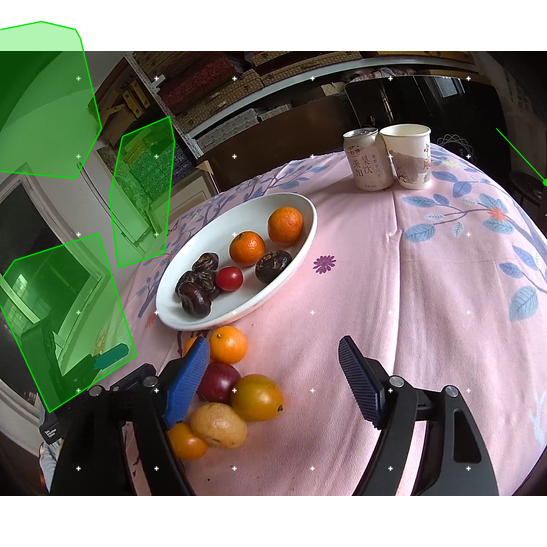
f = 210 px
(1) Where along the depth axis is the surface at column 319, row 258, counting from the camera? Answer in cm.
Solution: ~23.2 centimeters
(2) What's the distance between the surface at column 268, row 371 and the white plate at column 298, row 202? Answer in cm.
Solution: ~22.4 centimeters
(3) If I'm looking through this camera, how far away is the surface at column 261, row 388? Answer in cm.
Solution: ~13.3 centimeters
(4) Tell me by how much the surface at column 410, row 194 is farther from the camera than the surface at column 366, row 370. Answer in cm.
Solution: ~14.6 centimeters
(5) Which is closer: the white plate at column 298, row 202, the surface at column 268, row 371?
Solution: the surface at column 268, row 371
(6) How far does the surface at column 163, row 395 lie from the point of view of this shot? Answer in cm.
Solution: ~6.7 centimeters
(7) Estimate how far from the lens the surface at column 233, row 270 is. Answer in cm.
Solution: ~23.8 centimeters
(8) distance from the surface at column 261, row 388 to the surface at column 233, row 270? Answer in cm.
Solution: ~14.2 centimeters
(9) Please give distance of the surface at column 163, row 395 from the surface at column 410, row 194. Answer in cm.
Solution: ~32.4 centimeters
